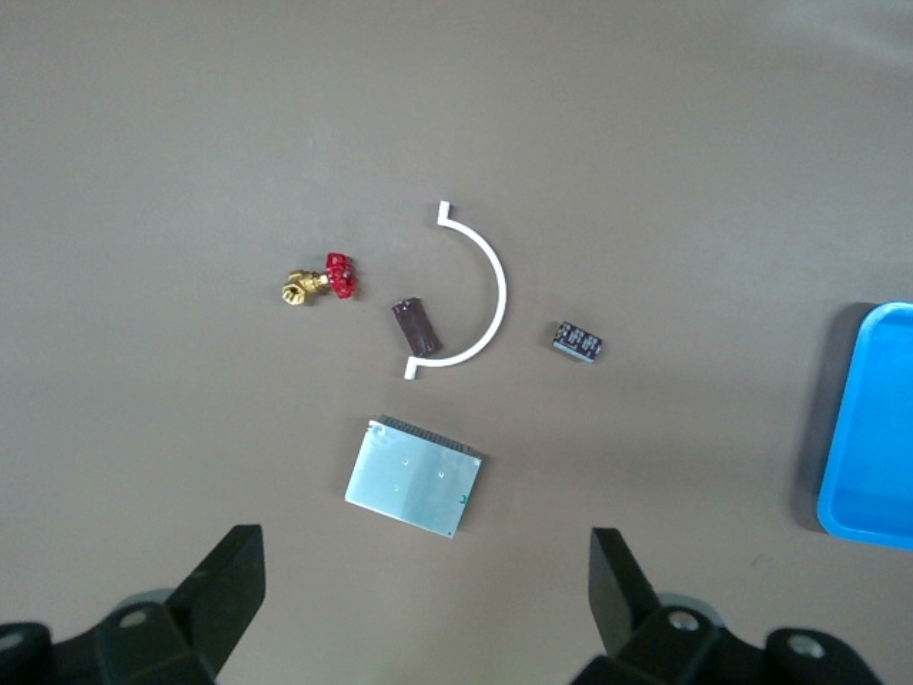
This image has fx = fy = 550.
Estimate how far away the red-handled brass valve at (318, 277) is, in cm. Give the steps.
True size: about 7.4 cm
Edges: (286, 282), (354, 273)
Size in pixels = sqrt((354 - 286)^2 + (282 - 273)^2) = 69 px
Depth = focal length * true size / size in pixels = 550 * 7.4 / 69 = 59.0 cm
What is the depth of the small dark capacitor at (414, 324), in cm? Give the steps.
True size: about 6.6 cm
Edges: (403, 300), (428, 354)
Size in pixels = sqrt((428 - 403)^2 + (354 - 300)^2) = 60 px
Depth = focal length * true size / size in pixels = 550 * 6.6 / 60 = 60.5 cm
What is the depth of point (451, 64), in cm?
59.7
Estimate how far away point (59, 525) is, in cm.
67.7
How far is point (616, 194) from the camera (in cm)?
60.4
